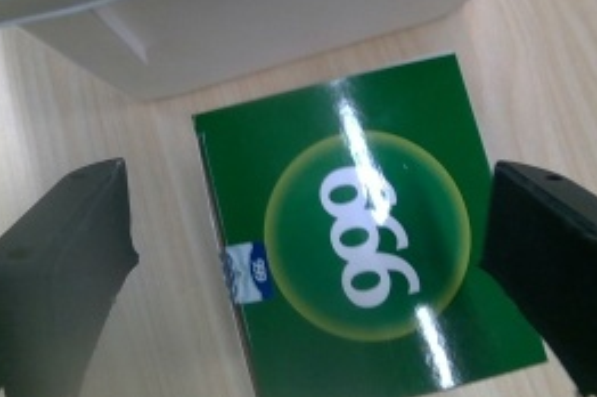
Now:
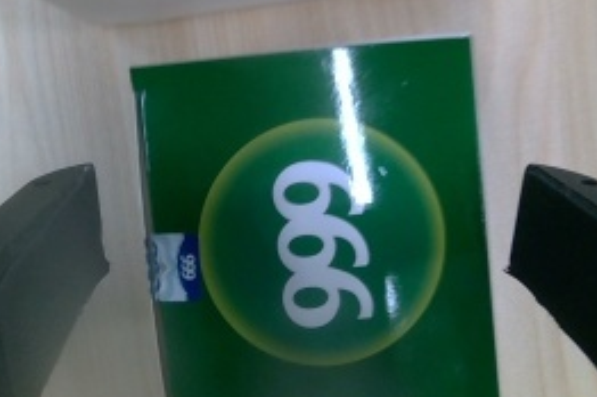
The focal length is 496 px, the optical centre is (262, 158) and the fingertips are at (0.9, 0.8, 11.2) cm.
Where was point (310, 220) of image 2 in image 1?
[354, 215]
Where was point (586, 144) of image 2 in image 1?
[579, 142]
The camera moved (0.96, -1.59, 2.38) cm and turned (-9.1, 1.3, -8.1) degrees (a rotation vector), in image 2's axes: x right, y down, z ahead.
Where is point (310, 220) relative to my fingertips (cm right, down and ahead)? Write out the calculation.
Match in image 1: (354, 215)
Lens distortion: small
With the camera's turn undone = (354, 215) rotated by (9.1, -1.3, 8.1) degrees = (338, 148)
Shift in y = 148 - 220 = -72 px
Pixels from centre = 148 - 158 = -10 px
Depth = (focal length × move down - pixels from centre × move ahead) / shift = (496 × (-1.59) - (-10) × 2.38) / (-72) = (-788.64 - (-23.8)) / (-72) = -764.84 / (-72) = 10.6 cm
Right of the camera = (x - centre x) × depth / focal length = (310 - 262) × 10.6 / 496 = 1.0 cm
Down from the camera = (y - centre y) × depth / focal length = (220 - 158) × 10.6 / 496 = 1.3 cm
From the fingertips = (right, down, depth) - fingertips = (1.0, 1.3, 10.6) - (0.9, 0.8, 11.2) = (0.1, 0.5, -0.6) cm
Would closing now pinch that exact spot? yes
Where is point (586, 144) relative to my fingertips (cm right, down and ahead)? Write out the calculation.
Match in image 1: (579, 142)
Lens distortion: small
With the camera's turn undone = (579, 142) rotated by (9.1, -1.3, 8.1) degrees = (571, 107)
Shift in y = 107 - 144 = -37 px
Pixels from centre = 107 - 158 = -51 px
Depth = (focal length × move down - pixels from centre × move ahead) / shift = (496 × (-1.59) - (-51) × 2.38) / (-37) = (-788.64 - (-121.38)) / (-37) = -667.26 / (-37) = 18.0 cm
Right of the camera ≈ 11.9 cm
Down from the camera ≈ -0.5 cm
From the fingertips = (right, down, depth) - fingertips = (11.9, -0.5, 18.0) - (0.9, 0.8, 11.2) = (11.0, -1.3, 6.8) cm
Would closing now pinch that exact spot? no
